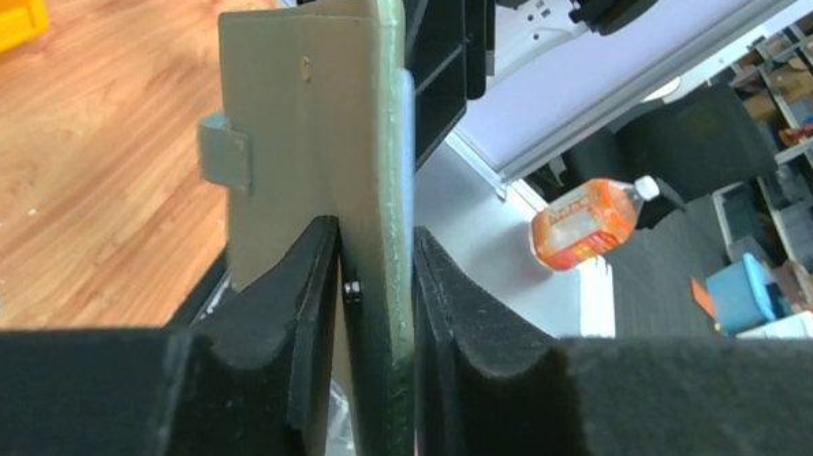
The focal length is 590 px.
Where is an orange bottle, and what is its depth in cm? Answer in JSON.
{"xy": [584, 225], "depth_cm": 87.3}
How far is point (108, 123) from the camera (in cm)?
55.1
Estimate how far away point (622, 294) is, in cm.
300.0
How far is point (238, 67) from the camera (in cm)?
16.3
